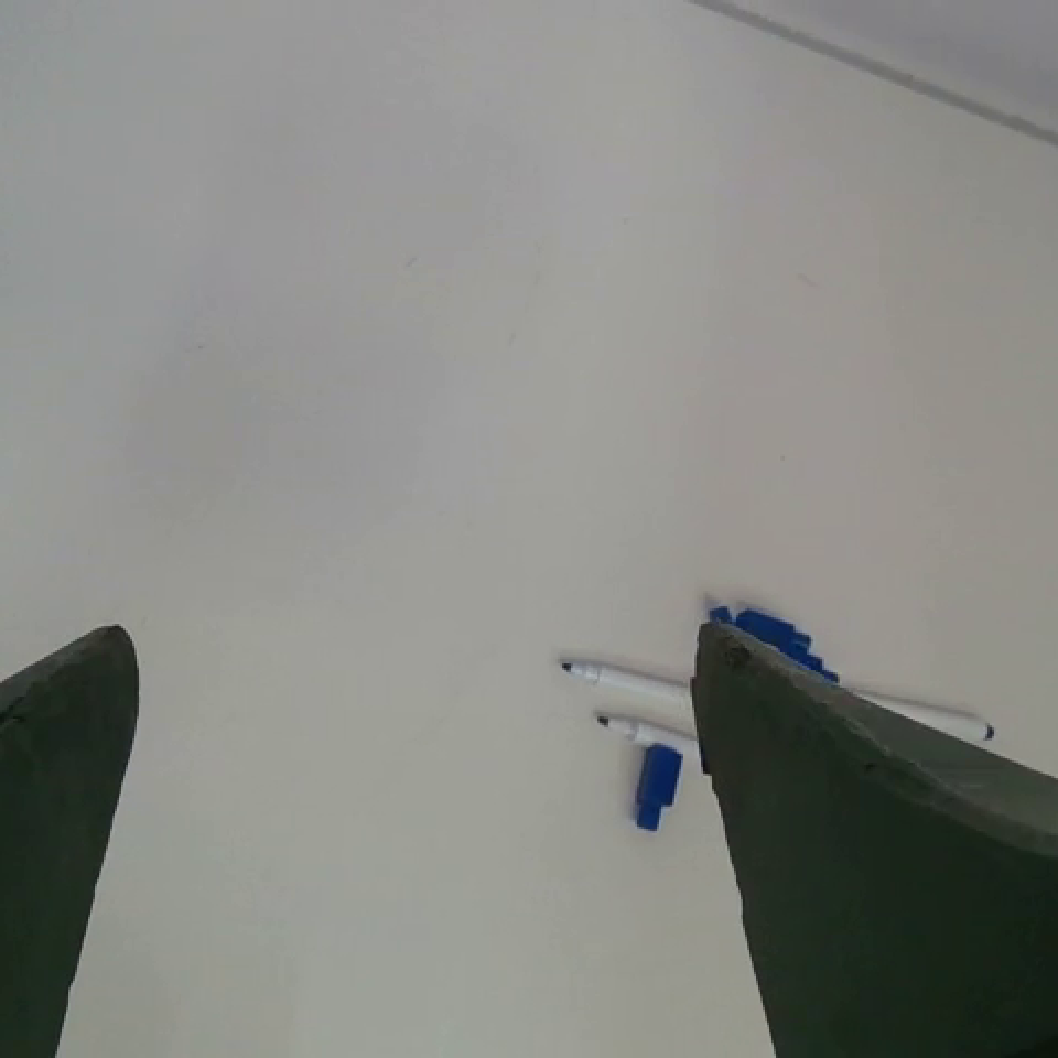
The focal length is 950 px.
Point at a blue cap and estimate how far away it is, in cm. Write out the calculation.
Pixel: (662, 765)
Opposite edges: (646, 829), (667, 746)
Apparent span = sqrt((667 - 646)^2 + (829 - 746)^2) = 86 px
Physical span: about 3.5 cm
Distance = focal length * physical span / apparent span = 950 * 3.5 / 86 = 38.7 cm
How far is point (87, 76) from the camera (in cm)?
46.3
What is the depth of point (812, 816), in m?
0.104
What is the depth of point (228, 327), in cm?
43.1
